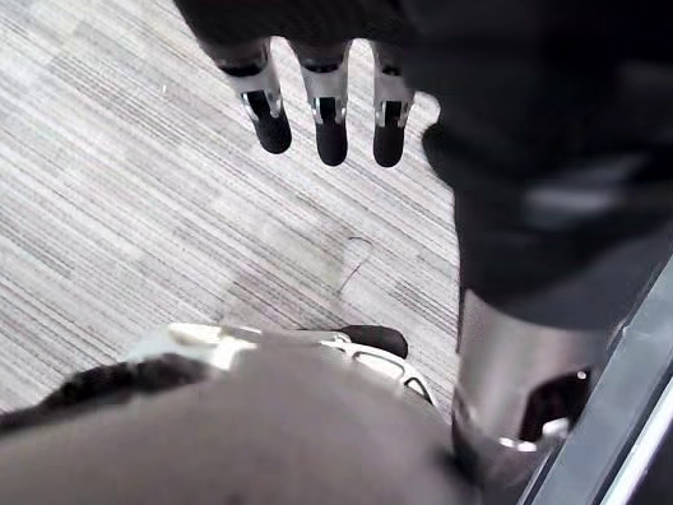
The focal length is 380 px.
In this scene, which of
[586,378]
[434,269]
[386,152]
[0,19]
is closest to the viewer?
[586,378]

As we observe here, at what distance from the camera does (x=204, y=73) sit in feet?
2.11

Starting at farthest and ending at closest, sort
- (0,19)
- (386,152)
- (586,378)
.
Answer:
1. (0,19)
2. (386,152)
3. (586,378)

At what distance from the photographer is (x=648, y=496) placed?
441 millimetres

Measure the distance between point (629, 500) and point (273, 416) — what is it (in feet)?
1.87

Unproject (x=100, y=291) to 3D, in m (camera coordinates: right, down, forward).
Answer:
(-0.352, 0.058, 0.615)

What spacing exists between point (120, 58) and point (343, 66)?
656 mm

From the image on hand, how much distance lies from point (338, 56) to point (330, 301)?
1.627 ft

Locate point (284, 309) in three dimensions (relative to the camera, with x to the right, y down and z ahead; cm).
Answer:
(-7.9, 8.8, 60.7)

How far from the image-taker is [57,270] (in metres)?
0.62

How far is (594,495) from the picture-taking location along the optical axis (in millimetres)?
443

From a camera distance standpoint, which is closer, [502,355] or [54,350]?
[502,355]

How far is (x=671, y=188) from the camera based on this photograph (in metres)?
0.05

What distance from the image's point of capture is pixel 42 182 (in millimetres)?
631

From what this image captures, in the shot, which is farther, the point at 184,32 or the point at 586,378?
the point at 184,32

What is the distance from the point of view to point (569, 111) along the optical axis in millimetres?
49

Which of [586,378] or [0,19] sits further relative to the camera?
[0,19]

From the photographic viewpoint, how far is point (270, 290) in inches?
24.02

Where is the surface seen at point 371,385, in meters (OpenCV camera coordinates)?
(0.011, 0.041, 0.117)

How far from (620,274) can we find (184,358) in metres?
0.14

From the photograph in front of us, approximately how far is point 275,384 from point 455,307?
0.53m

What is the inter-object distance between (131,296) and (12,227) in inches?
8.13

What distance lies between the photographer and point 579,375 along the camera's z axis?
0.07 metres
